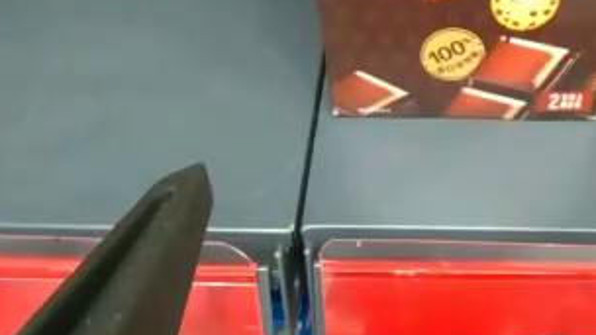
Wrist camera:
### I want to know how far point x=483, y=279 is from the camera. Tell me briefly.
It's 0.181 metres away.

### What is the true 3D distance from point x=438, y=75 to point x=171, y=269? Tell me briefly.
About 0.128 metres.

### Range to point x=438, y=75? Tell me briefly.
I'd say 0.205 metres.

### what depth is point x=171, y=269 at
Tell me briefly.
About 0.104 metres from the camera.

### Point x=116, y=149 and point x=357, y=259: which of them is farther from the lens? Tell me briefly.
Probably point x=116, y=149.

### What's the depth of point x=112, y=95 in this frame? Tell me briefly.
Roughly 0.246 metres.

